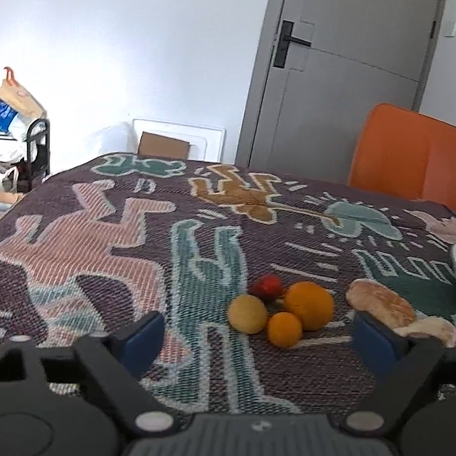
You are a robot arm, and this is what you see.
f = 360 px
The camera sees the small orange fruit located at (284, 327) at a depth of 23 centimeters.
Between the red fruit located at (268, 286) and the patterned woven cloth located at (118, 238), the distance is 15 centimeters.
